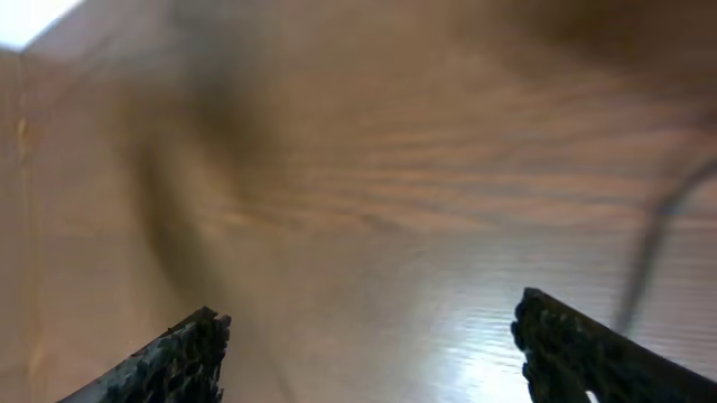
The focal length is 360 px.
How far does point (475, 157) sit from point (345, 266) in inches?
5.32

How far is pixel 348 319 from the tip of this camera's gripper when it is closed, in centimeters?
21.6

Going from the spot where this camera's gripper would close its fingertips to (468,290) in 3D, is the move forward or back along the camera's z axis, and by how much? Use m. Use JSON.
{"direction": "forward", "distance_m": 0.152}

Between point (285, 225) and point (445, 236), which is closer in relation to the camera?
point (445, 236)

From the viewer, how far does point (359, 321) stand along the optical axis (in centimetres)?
29.5

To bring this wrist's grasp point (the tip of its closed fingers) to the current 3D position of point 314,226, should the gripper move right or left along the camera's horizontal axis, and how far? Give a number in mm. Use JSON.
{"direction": "left", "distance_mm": 35}

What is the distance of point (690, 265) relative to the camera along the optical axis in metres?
0.18

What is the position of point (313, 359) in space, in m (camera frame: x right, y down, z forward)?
(-0.037, 0.143, 0.323)

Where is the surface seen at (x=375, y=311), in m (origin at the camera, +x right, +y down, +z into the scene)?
(0.016, 0.088, 0.286)

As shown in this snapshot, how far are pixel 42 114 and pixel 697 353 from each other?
89.6 centimetres

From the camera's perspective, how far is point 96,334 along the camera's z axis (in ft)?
1.82

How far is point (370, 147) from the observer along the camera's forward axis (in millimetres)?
284

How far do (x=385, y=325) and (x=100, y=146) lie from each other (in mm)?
498

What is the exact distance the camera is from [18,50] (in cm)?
68.9

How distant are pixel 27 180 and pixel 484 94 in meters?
0.84

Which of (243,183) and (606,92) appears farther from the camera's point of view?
(243,183)

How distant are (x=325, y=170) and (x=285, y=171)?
0.05 metres

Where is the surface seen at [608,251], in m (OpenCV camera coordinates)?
(0.143, 0.029, 0.203)

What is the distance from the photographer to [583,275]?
21.0 cm

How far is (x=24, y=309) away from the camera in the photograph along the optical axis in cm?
68.6

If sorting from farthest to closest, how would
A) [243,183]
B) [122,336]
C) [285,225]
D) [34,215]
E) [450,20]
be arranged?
[34,215] → [122,336] → [243,183] → [285,225] → [450,20]

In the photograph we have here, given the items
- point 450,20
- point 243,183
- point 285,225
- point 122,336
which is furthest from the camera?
point 122,336

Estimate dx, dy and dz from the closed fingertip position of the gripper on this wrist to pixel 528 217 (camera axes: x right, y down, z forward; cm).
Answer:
(10.8, -2.4, 13.0)

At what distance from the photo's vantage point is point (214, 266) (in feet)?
1.29

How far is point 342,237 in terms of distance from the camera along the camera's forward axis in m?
0.30

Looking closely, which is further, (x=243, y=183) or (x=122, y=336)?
(x=122, y=336)

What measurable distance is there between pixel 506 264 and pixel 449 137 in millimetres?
93
